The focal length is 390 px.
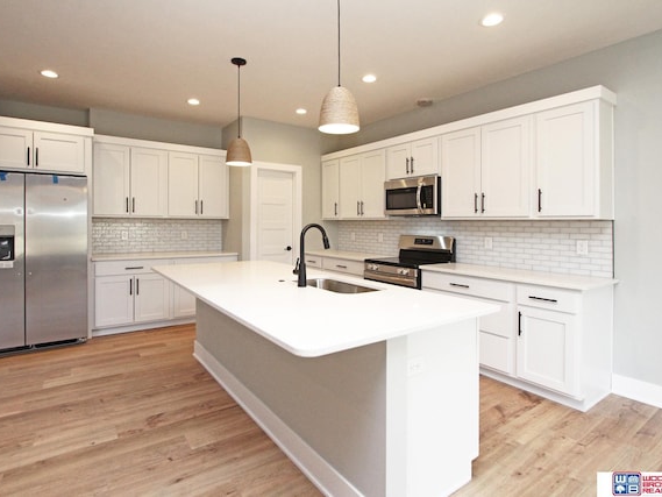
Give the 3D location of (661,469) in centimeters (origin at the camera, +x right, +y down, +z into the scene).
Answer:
(172, 115, 209)

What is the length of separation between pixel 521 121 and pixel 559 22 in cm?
75

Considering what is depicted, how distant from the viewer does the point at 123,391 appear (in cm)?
295

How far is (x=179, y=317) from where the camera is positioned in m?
4.87

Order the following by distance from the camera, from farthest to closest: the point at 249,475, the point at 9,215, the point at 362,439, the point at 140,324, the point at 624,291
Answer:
the point at 140,324, the point at 9,215, the point at 624,291, the point at 249,475, the point at 362,439

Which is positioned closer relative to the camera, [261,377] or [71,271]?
[261,377]

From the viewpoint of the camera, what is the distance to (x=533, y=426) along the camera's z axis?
98.6 inches

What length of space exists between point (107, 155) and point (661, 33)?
5.27 meters

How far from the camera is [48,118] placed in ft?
14.9

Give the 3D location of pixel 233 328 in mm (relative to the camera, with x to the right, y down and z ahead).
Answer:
(-730, 598, 2886)

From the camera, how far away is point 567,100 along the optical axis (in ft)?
9.75

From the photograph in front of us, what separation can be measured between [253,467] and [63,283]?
10.3 ft

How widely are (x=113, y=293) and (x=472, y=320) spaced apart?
13.2 ft

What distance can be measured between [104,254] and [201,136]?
6.79ft

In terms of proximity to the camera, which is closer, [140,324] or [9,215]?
[9,215]

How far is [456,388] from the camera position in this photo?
74.0 inches

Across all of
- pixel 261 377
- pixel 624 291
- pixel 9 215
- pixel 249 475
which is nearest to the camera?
pixel 249 475

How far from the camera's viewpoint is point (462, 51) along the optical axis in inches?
124

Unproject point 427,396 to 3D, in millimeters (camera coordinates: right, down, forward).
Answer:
(425, 653, 1736)

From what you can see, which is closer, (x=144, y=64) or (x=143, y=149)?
(x=144, y=64)

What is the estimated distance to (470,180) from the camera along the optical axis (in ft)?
12.1

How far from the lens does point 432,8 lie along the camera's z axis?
2540 mm

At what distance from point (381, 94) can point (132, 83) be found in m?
2.54
